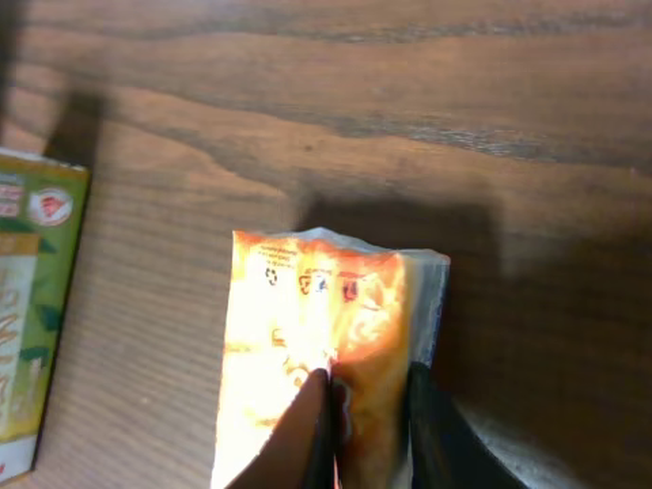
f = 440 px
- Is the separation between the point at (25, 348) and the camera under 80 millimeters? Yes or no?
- No.
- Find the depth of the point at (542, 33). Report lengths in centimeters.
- It's about 9.8 centimeters away.
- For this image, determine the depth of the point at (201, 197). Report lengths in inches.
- Roughly 5.9 inches from the viewpoint.
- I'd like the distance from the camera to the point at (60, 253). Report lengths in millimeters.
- It's about 178 millimeters away.
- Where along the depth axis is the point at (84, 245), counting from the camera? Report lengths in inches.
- It's 7.1 inches away.
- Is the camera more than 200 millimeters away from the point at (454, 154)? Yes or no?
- No.
